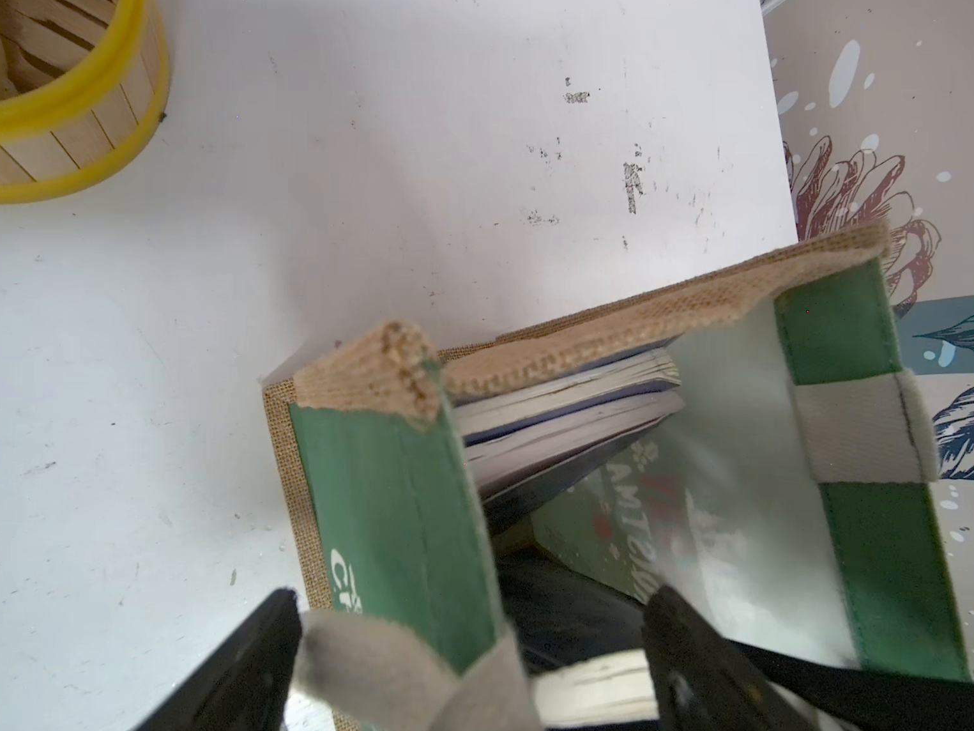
Question: left/right distance from the fingertips to the yellow steamer basket seen at [31, 146]
Measure in cm.
Answer: Laterally, the yellow steamer basket seen at [31, 146] lies away from the gripper tips by 18.7 centimeters to the left.

Question: How deep is the yellow steamer basket seen at [31, 146] relative to the fingertips, in the gripper's pointing direction (cm)?
Answer: Depth-wise, along the approach, the yellow steamer basket seen at [31, 146] lies in front of the fingers by 14.1 centimeters.

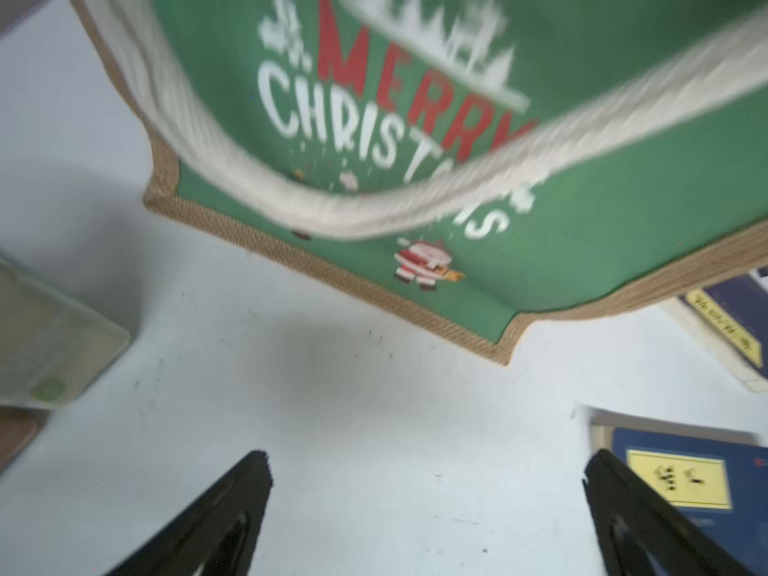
Question: left/right distance from the fingertips to the canvas bag seen at [563, 159]
Measure in cm.
Answer: Laterally, the canvas bag seen at [563, 159] lies away from the gripper tips by 4.5 centimeters to the right.

Question: How deep is the canvas bag seen at [563, 159] relative to the fingertips, in the gripper's pointing direction (cm)?
Answer: Depth-wise, along the approach, the canvas bag seen at [563, 159] lies in front of the fingers by 4.8 centimeters.

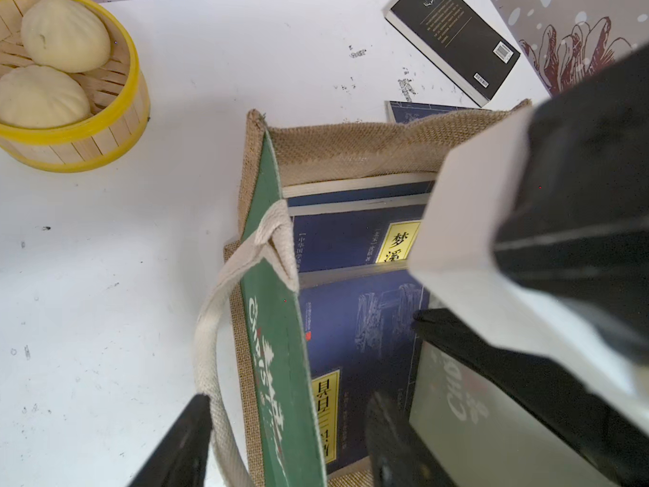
Question: left/right distance from the fingertips to the navy book seen at [361, 342]
Measure in cm.
Answer: Laterally, the navy book seen at [361, 342] lies away from the gripper tips by 6.1 centimeters to the right.

Question: How deep is the yellow label seen at [326, 383] relative to the fingertips, in the gripper's pointing direction (cm)?
Answer: Depth-wise, along the approach, the yellow label seen at [326, 383] lies in front of the fingers by 12.0 centimeters.

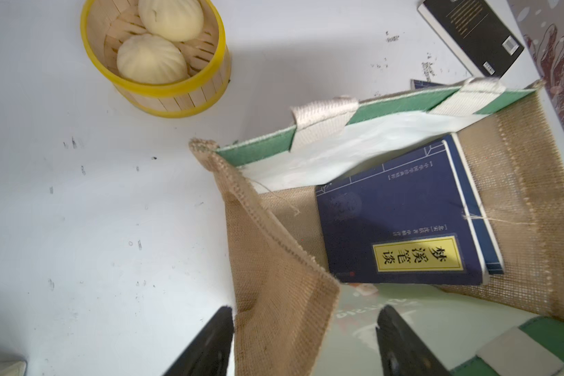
Question: left/right distance from the fingertips to the yellow label seen at [433, 253]
Measure in cm.
Answer: Laterally, the yellow label seen at [433, 253] lies away from the gripper tips by 12.1 centimeters to the right.

Question: How deep is the yellow label seen at [433, 253] relative to the fingertips, in the gripper's pointing direction (cm)?
Answer: Depth-wise, along the approach, the yellow label seen at [433, 253] lies in front of the fingers by 10.4 centimeters.

